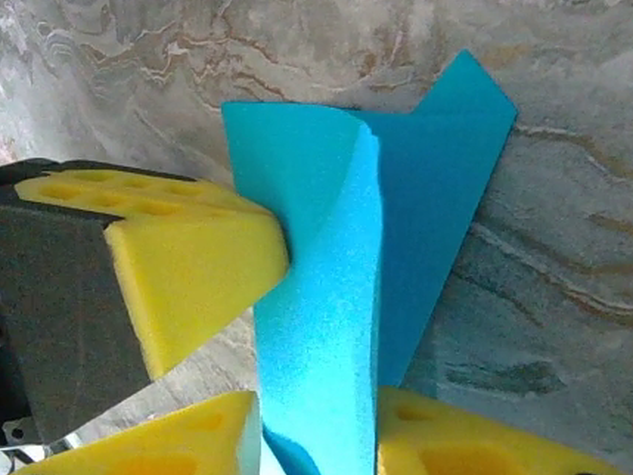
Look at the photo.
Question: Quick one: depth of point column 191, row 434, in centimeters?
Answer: About 7.6 centimeters.

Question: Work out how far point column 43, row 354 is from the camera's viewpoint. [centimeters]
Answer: About 12.5 centimeters.

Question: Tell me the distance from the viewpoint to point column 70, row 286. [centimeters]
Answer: About 11.8 centimeters.

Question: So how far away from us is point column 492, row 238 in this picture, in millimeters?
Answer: About 96 millimeters.

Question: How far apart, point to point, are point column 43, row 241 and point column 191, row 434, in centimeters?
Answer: About 6.2 centimeters.

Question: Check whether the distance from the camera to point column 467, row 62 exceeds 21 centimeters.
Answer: Nope.

